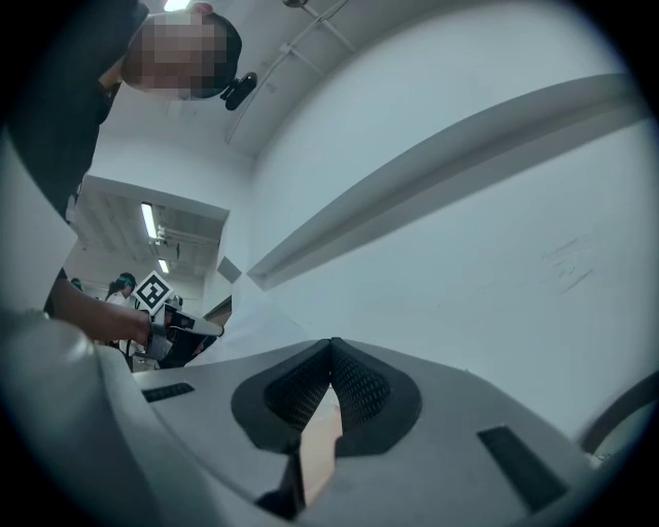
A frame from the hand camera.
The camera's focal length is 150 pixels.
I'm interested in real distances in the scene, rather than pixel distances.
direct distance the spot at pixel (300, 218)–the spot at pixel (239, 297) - 0.91 m
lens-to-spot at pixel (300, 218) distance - 0.73 m
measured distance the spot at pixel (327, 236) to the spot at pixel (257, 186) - 1.11 m
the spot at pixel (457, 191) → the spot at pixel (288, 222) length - 0.76 m
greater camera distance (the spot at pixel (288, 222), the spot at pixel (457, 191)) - The spot at pixel (288, 222)
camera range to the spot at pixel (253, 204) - 1.36 m
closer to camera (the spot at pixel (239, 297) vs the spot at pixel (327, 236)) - The spot at pixel (327, 236)
